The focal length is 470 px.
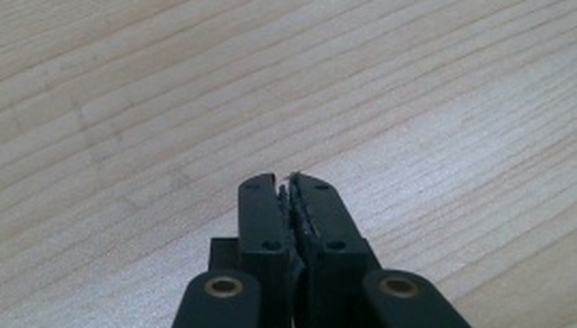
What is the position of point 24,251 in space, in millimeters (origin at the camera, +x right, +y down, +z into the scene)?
(-73, 24, 121)

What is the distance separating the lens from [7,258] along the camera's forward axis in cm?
12.0

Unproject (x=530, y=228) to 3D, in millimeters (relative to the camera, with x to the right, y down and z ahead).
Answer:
(65, 18, 132)

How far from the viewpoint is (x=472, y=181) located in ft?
0.45

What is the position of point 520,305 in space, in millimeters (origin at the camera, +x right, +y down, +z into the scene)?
(58, 36, 123)

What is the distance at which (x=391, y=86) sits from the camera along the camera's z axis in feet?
0.49

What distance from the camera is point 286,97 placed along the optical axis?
0.479 ft

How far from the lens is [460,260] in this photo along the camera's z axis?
0.13 metres

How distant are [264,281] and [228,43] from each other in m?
0.10

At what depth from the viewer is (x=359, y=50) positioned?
6.08 inches

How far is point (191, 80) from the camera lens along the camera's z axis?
0.483 feet

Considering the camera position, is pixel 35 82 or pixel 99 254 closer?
pixel 99 254

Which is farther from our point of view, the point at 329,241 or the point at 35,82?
the point at 35,82

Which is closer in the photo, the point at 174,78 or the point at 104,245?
the point at 104,245

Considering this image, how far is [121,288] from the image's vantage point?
0.12 meters

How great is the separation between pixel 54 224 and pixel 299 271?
7.9 centimetres

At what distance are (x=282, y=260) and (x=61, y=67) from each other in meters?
0.11

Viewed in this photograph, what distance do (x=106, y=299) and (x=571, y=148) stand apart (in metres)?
0.14

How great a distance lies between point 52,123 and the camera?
0.454 feet

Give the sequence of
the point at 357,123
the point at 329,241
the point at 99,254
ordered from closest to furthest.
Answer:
the point at 329,241 < the point at 99,254 < the point at 357,123

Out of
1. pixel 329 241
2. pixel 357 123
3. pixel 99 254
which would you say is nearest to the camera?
pixel 329 241
